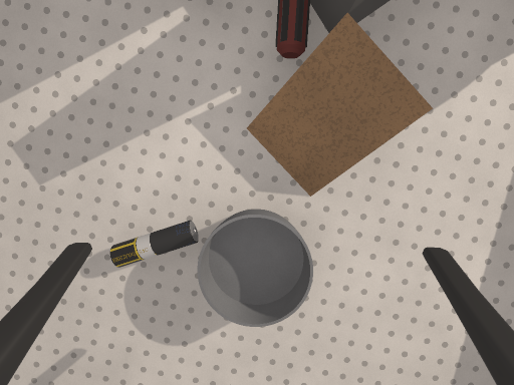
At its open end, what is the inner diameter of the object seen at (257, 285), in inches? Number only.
2.3

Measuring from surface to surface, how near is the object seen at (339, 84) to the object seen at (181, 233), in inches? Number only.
2.5

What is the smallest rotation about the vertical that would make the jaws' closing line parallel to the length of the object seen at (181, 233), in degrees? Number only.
19

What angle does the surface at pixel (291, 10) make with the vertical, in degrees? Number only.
84

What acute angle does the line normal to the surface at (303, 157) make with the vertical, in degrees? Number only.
34

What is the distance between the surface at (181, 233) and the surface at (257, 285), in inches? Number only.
2.2

